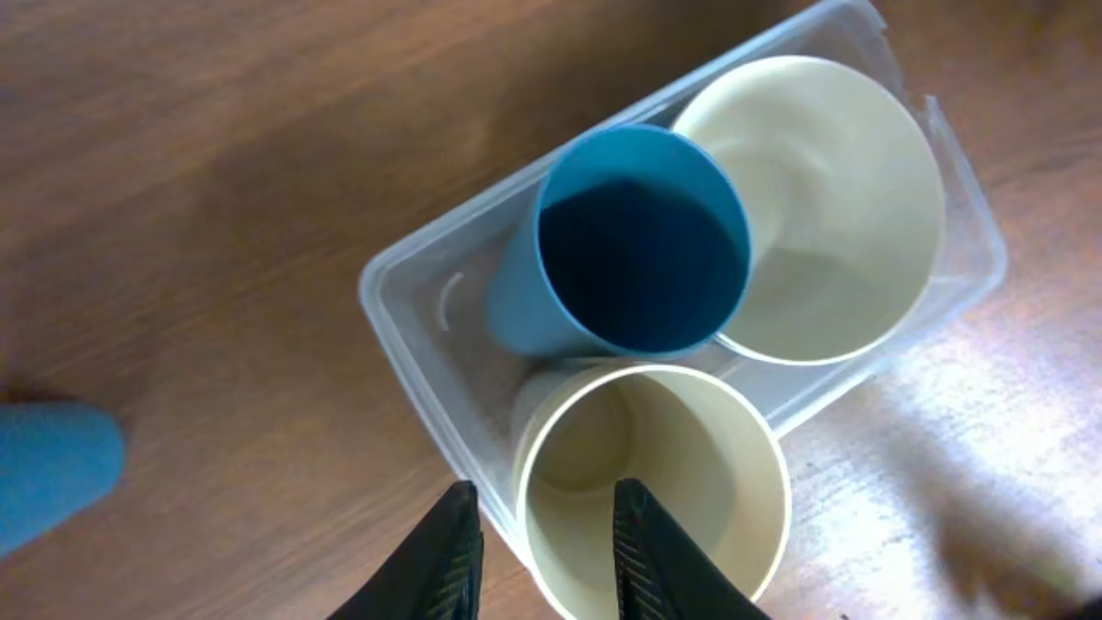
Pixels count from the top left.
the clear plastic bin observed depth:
37.1 cm
